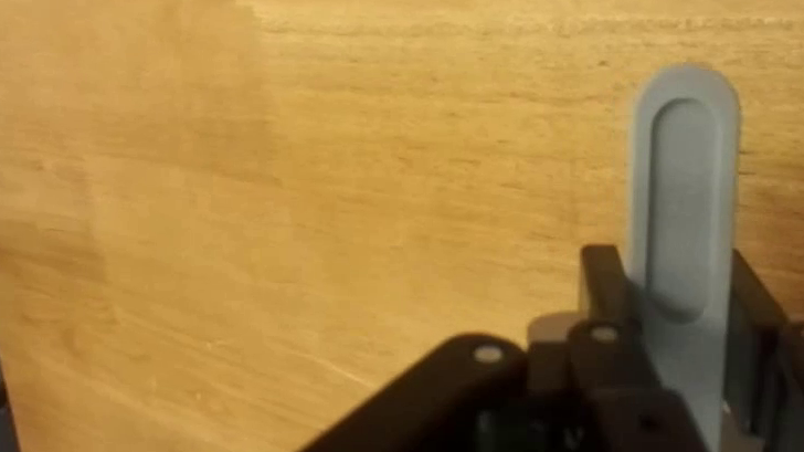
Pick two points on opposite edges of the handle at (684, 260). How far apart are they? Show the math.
Actual size ≈ 1.9 cm
Edge pixels: (627, 258), (732, 263)
Size in pixels = √((732 - 627)² + (263 - 258)²) = 105 px
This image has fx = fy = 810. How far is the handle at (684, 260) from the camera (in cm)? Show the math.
Distance = focal length · actual size / size in pixels = 810 · 1.9 / 105 = 14.7 cm
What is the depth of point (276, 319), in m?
0.379
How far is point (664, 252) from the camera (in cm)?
14.7
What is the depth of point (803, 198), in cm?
23.2
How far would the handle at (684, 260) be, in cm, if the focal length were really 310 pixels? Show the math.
Distance = focal length · actual size / size in pixels = 310 · 1.9 / 105 = 5.6 cm
